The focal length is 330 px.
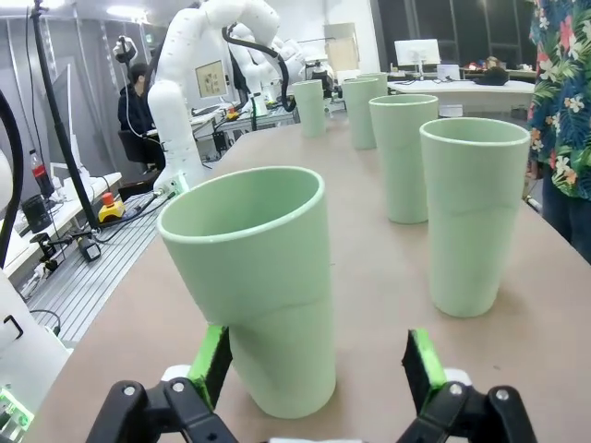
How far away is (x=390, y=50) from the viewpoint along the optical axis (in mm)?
5179

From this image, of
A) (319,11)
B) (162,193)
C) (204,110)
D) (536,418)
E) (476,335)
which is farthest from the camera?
(319,11)

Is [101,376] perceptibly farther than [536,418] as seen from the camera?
Yes

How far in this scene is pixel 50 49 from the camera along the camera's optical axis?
271.9cm

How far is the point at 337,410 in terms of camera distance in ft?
0.724

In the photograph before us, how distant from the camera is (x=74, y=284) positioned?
28.39 inches

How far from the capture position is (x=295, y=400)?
0.671 feet

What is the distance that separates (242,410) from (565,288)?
1.102ft

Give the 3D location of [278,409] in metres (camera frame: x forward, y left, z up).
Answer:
(0.212, 0.012, -0.124)

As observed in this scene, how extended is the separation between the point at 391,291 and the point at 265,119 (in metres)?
2.262

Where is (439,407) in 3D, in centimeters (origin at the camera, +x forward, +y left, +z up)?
(8.0, -4.1, -5.0)

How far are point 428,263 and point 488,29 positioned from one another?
657.2cm

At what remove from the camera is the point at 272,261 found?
0.143 meters

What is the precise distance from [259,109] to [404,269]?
7.859 ft

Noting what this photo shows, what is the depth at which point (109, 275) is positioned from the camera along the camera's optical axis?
0.735 metres

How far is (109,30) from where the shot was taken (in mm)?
3711

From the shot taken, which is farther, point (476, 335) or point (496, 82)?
point (496, 82)

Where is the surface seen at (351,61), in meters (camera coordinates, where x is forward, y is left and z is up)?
(2.217, -0.411, 1.276)

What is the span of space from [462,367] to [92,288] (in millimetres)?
780

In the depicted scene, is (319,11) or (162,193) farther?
(319,11)

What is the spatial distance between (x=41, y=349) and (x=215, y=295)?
42.3cm

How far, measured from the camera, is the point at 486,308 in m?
0.264

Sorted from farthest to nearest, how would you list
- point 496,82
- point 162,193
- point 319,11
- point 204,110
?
point 319,11, point 204,110, point 496,82, point 162,193
